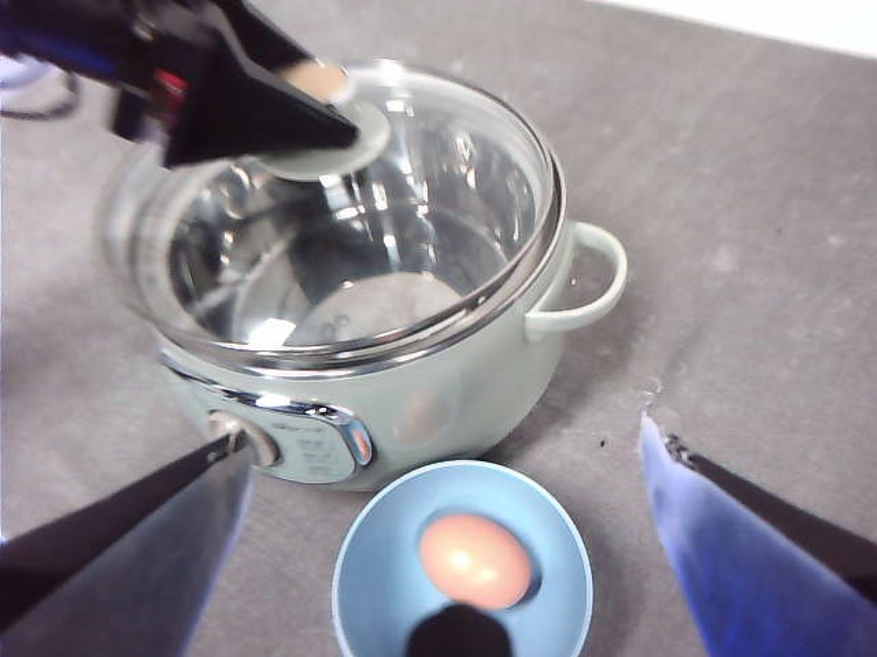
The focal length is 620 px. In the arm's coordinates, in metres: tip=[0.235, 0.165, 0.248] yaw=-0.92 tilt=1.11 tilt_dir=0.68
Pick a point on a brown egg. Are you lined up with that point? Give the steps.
Brown egg: pixel (476, 559)
Spot straight below the gripper: below the picture
Offset right in the picture: about 0.005 m
Offset up in the picture: about 0.061 m
Picture right, in the arm's axes = (cos(yaw), sin(yaw)) = (cos(-0.92), sin(-0.92)) = (0.606, -0.796)
Picture up, in the arm's axes = (-sin(yaw), cos(yaw)) = (0.796, 0.606)
Move = offset right * picture right + offset up * picture up = 0.005 * (0.606, -0.796) + 0.061 * (0.796, 0.606) = (0.052, 0.033) m
New position = tip + move = (0.235, 0.165) + (0.052, 0.033) = (0.287, 0.198) m
Length of the move = sqrt(0.052^2 + 0.033^2) = 0.062 m
Lined up (within 0.02 m)? 0.062 >= 0.02, so no
